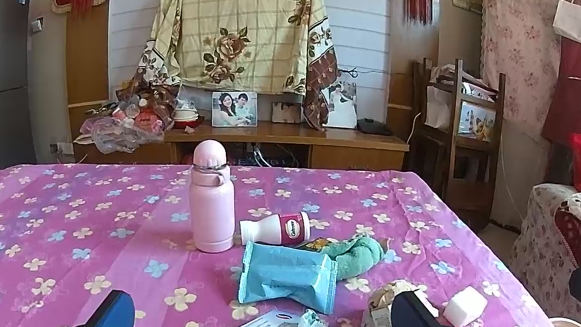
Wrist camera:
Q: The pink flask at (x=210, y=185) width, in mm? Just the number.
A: 66
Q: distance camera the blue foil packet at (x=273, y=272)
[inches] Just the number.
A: 14.9
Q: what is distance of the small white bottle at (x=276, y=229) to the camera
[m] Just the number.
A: 0.475
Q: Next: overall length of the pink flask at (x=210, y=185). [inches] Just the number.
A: 6.8
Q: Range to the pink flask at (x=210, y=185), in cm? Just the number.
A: 42.6
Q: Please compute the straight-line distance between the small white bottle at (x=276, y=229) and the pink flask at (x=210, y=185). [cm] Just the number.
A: 12.6
